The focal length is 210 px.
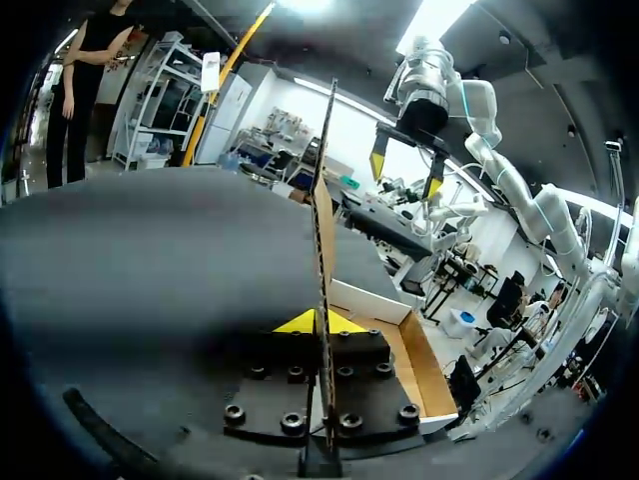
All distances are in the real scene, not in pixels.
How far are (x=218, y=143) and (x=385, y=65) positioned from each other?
371.4 centimetres

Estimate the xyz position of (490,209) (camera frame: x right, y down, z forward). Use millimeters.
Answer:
(5173, -778, 4884)

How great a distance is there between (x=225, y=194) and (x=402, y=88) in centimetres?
46.8

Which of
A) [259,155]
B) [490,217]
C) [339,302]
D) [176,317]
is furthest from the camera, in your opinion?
[490,217]

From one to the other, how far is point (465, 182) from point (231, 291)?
619.6cm

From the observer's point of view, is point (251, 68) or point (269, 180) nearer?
point (269, 180)

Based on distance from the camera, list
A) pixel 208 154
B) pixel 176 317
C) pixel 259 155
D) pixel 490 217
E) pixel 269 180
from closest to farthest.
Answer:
pixel 176 317 → pixel 269 180 → pixel 208 154 → pixel 259 155 → pixel 490 217

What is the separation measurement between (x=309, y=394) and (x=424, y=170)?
5.552 m

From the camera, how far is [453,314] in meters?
1.979

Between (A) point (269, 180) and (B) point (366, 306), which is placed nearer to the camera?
(B) point (366, 306)

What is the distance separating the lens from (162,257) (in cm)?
20.1

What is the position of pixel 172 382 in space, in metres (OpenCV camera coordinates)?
(-0.108, 0.107, 0.095)

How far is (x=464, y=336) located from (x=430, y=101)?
9.066 ft

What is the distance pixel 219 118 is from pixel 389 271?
12.751 ft

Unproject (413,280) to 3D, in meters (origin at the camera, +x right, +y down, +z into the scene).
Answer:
(0.928, 0.455, 1.940)

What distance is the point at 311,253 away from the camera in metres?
0.421

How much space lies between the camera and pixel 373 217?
1.434 metres

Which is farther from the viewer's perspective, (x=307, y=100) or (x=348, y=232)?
(x=307, y=100)

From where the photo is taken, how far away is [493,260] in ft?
15.373

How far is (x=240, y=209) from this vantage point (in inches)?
17.88

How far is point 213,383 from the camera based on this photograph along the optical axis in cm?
11.5

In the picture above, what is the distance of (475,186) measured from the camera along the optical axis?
4.587m

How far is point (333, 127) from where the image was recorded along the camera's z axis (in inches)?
177.94
